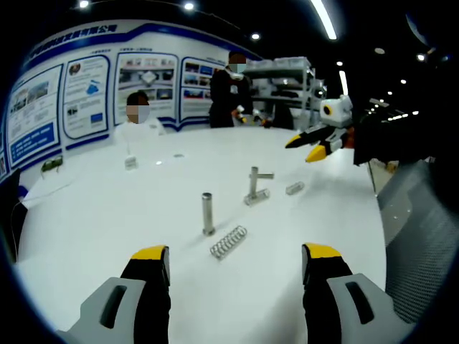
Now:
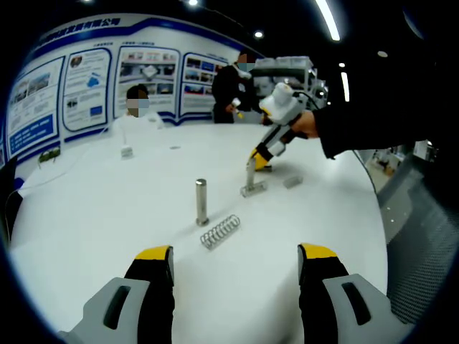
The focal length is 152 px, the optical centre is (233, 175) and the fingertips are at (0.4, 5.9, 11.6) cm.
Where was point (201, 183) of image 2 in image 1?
[207, 197]
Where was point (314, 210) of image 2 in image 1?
[316, 216]
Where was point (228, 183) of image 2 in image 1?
[232, 193]
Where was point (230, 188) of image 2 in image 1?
[234, 198]
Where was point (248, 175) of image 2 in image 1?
[251, 184]
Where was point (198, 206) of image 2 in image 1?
[204, 218]
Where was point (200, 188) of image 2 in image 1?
[207, 202]
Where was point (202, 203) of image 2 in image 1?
[209, 216]
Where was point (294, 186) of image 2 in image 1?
[297, 192]
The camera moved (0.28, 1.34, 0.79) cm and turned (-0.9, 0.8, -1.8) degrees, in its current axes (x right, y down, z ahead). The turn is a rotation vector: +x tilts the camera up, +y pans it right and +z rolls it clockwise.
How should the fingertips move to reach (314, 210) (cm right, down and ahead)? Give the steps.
In image 1: (316, 216)
Lens distortion: too large to triangulate
Depth ≈ 21.9 cm
Right of the camera ≈ 13.3 cm
Down from the camera ≈ 5.6 cm
From the fingertips = (right, down, depth) - fingertips = (13.3, 5.6, 21.9) - (0.4, 5.9, 11.6) = (12.9, -0.3, 10.3) cm
Between the fingers? no
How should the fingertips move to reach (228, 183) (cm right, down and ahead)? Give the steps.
In image 1: (232, 193)
Lens distortion: small
Without the rotation = (232, 193) rotated by (0.9, -0.8, 1.8) degrees = (229, 191)
Parallax in y = 191 - 183 = 8 px, too small to triangulate
Depth ≈ 28.1 cm
Right of the camera = (x - centre x) * depth / focal length = (228 - 233) * 28.1 / 152 = -0.9 cm
Down from the camera = (y - centre y) * depth / focal length = (183 - 175) * 28.1 / 152 = 1.5 cm
From the fingertips = (right, down, depth) - fingertips = (-0.9, 1.5, 28.1) - (0.4, 5.9, 11.6) = (-1.3, -4.4, 16.5) cm
Between the fingers? no
